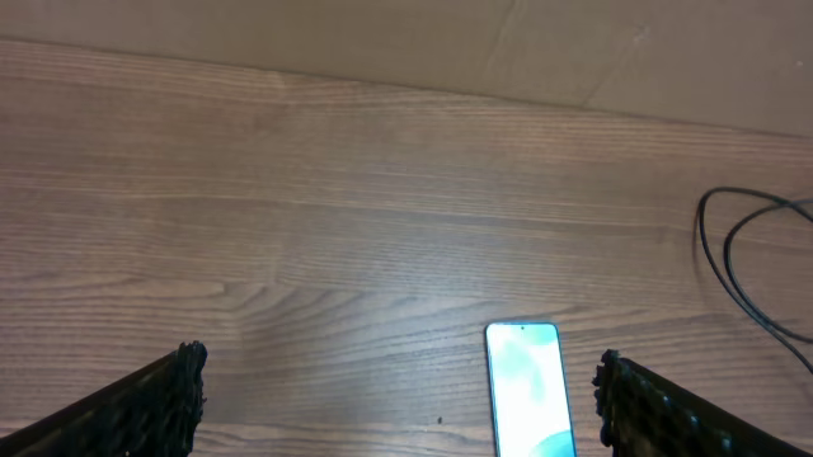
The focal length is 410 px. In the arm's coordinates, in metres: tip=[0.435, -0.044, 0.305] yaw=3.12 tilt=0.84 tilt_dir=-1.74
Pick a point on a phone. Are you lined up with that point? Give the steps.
Phone: at (526, 367)
Going straight down, the gripper lands at: (349, 384)
Gap right in the picture ≈ 0.170 m
Gap up in the picture ≈ 0.018 m
Picture right, in the arm's axes = (cos(yaw), sin(yaw)) = (cos(3.12), sin(3.12)) = (-1.000, 0.022)
Picture up, in the arm's axes = (-sin(yaw), cos(yaw)) = (-0.022, -1.000)
Move = gap right × picture right + gap up × picture up = 0.170 × (-1.000, 0.022) + 0.018 × (-0.022, -1.000) = (-0.170, -0.014) m
Goal = tip + move = (0.435, -0.044) + (-0.170, -0.014) = (0.265, -0.058) m
Length of the move = √((-0.170)² + (-0.014)²) = 0.171 m
Lined up (within 0.02 m)? 0.171 ≥ 0.02, so no
